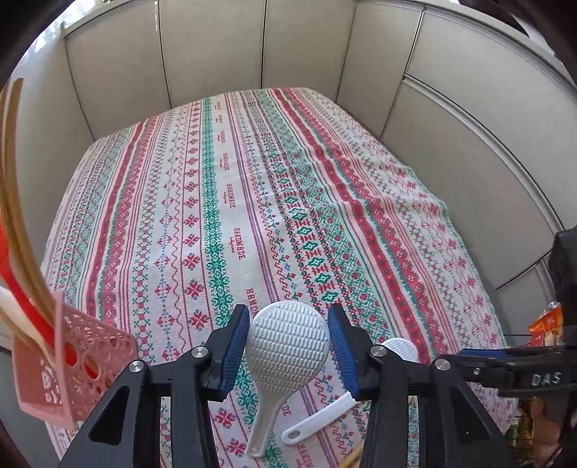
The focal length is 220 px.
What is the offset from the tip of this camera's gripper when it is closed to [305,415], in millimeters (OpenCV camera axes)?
(13, 96, 13)

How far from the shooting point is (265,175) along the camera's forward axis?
27.3 cm

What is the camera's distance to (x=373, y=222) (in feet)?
0.80

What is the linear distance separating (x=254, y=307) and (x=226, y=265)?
4.8cm

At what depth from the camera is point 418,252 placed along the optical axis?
23.1cm

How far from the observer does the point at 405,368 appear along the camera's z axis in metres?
0.07

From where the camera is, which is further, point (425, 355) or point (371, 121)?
point (371, 121)

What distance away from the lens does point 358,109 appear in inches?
33.41

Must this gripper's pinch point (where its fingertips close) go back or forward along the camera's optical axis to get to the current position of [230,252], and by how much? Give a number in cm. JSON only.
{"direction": "forward", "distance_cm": 7.7}

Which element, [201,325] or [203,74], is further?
[203,74]

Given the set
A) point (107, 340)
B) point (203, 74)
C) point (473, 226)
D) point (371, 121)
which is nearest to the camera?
point (107, 340)

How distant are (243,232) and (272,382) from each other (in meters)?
0.16

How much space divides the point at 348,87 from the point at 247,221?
1023mm

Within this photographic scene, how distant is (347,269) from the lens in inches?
8.32

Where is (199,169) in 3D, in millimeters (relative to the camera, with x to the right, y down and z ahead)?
(-124, -114, 272)

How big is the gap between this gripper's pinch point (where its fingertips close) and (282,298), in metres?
0.06

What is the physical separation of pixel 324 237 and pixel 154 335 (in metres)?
0.19

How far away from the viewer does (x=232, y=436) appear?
12.7 cm

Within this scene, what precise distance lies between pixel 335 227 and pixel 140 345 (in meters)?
0.23

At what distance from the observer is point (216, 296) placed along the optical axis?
186 mm

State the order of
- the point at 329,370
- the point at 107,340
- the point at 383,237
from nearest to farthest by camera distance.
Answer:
the point at 107,340, the point at 329,370, the point at 383,237

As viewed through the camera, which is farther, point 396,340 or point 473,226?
point 473,226

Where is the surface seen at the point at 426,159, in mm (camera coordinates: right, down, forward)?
(484, -332, 628)

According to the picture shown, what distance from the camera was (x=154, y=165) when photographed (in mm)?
271

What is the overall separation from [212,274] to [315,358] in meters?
0.13

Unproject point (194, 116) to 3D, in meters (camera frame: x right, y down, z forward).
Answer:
(-0.188, -0.271, 0.352)

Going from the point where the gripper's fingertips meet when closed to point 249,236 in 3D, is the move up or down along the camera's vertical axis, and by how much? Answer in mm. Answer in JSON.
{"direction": "up", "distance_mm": 51}
